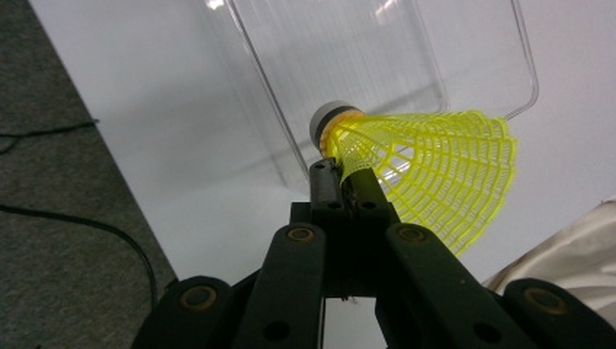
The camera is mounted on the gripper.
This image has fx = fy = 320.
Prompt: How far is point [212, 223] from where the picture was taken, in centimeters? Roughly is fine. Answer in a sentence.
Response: Point [212, 223] has a depth from the camera of 22 cm.

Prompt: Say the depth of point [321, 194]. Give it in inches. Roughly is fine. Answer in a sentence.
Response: The camera sees point [321, 194] at a depth of 4 in.

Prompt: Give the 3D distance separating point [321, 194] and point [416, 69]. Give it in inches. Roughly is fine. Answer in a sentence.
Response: The estimated distance from point [416, 69] to point [321, 194] is 8 in.

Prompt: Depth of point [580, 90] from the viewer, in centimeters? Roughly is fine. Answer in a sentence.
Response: Point [580, 90] sits 31 cm from the camera.

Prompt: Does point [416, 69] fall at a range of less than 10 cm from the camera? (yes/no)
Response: No.

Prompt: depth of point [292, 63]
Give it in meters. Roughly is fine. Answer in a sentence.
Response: Point [292, 63] is at a depth of 0.22 m.

